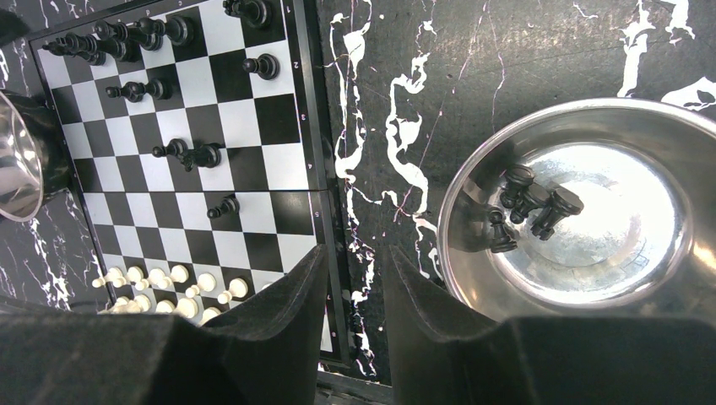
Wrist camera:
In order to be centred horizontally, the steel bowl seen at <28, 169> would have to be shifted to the right.
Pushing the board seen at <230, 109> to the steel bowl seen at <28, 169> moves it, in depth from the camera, farther
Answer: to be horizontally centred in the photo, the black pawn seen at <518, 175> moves left.
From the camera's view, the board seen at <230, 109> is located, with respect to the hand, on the left.
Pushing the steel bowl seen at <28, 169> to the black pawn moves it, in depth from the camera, closer
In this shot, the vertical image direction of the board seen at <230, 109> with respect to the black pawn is up.
